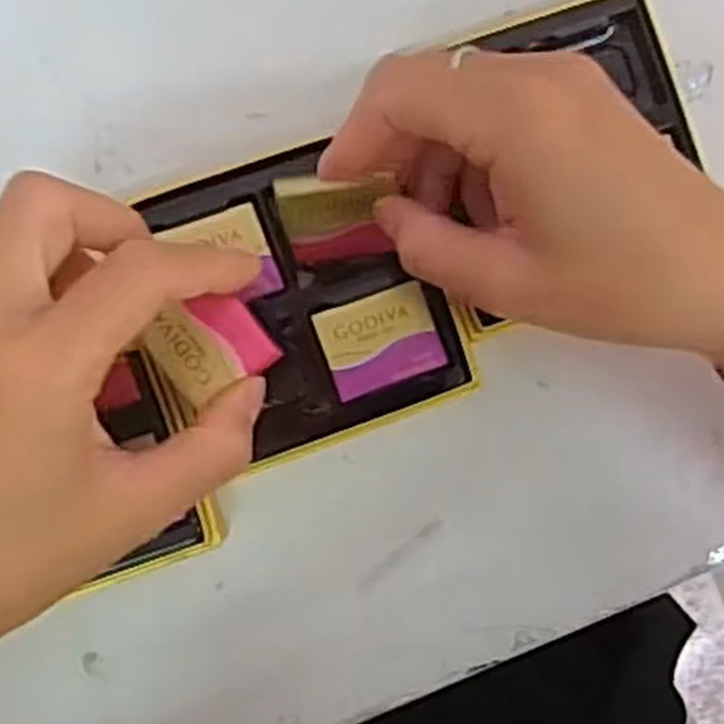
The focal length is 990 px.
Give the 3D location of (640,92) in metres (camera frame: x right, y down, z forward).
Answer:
(0.098, -0.094, 0.348)

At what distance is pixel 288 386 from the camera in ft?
1.128

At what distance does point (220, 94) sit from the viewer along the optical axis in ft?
1.210

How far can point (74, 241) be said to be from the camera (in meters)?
0.281

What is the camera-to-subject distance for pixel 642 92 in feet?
1.140

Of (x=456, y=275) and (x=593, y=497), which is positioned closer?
(x=456, y=275)

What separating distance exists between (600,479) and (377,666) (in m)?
0.109

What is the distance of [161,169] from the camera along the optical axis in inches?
14.33

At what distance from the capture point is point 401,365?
0.339 metres

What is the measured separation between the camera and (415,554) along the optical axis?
36.3 cm

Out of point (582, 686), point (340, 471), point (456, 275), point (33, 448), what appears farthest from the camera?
point (582, 686)

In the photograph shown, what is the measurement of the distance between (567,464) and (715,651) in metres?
0.549

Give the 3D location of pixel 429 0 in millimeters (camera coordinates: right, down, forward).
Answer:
(25, -131, 371)

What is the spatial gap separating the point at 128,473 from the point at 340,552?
11.0 cm

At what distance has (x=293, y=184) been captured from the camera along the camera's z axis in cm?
31.7

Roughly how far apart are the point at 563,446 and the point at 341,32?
0.171 meters

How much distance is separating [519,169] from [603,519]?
155 millimetres

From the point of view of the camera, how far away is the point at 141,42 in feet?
1.211

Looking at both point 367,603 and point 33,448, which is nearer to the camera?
point 33,448

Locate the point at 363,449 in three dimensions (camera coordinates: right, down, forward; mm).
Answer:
(1, 32, 362)

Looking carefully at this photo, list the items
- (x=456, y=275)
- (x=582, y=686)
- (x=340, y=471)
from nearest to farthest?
(x=456, y=275) < (x=340, y=471) < (x=582, y=686)

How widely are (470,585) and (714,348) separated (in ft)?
0.453

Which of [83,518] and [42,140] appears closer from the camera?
[83,518]
